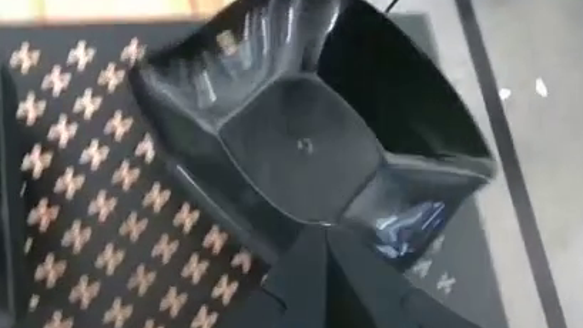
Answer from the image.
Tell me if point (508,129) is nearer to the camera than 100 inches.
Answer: yes
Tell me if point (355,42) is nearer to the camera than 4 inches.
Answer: no
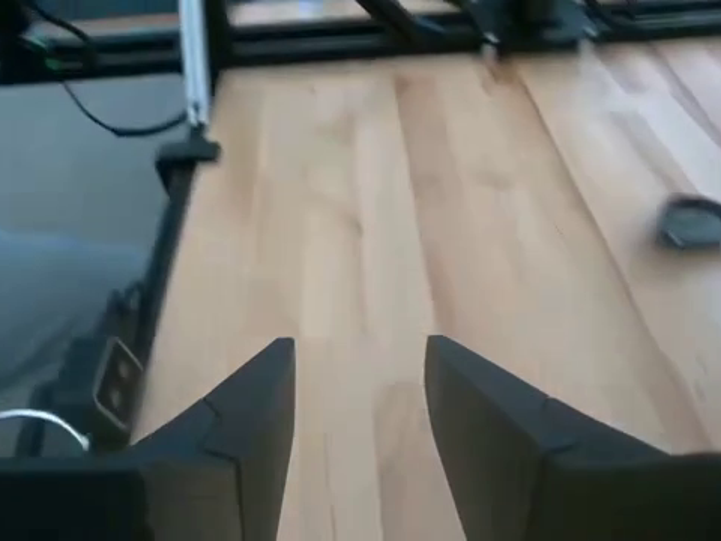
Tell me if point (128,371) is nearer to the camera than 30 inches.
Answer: yes
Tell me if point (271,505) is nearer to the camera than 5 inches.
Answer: yes
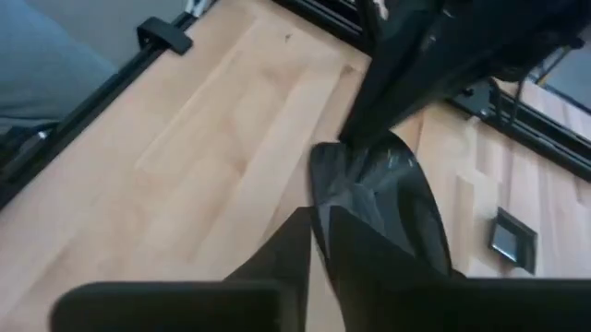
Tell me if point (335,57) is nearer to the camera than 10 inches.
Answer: no
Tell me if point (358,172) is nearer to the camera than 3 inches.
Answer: no
